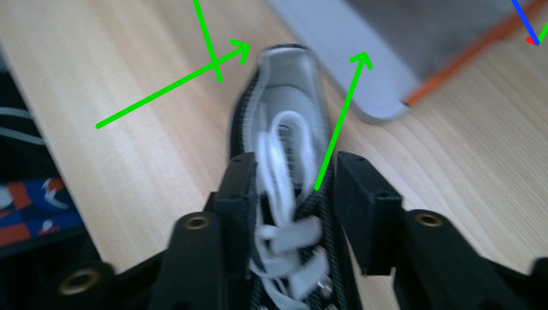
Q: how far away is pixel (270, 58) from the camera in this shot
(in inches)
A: 6 inches.
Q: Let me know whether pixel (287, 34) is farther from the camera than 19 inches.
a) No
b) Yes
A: a) No
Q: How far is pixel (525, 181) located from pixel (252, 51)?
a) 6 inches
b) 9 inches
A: b) 9 inches
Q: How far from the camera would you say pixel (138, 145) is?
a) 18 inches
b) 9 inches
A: b) 9 inches
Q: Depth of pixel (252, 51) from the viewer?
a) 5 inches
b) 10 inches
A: b) 10 inches
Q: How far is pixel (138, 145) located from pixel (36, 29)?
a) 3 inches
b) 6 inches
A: b) 6 inches
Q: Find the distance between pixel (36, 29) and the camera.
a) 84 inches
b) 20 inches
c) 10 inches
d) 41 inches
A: c) 10 inches
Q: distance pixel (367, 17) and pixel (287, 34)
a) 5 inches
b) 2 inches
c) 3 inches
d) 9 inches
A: c) 3 inches
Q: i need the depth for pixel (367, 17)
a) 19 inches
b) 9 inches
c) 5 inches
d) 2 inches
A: b) 9 inches
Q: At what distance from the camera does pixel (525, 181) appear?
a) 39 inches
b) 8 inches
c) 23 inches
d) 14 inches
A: b) 8 inches
